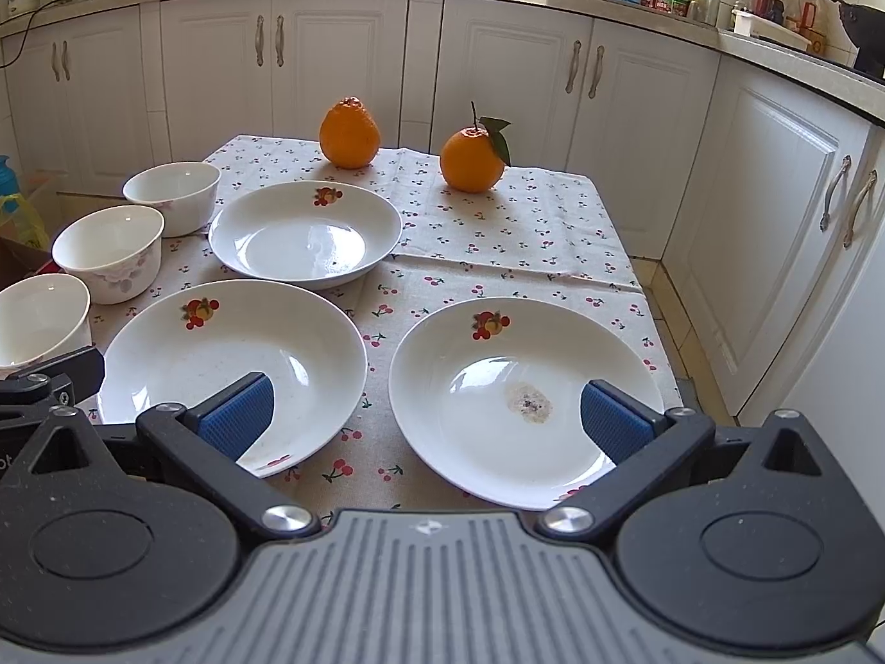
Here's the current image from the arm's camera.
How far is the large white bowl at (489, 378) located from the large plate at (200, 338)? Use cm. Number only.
21.5
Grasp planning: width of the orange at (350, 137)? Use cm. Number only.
8.1
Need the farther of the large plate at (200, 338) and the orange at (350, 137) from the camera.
orange
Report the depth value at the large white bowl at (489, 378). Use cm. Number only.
33.0
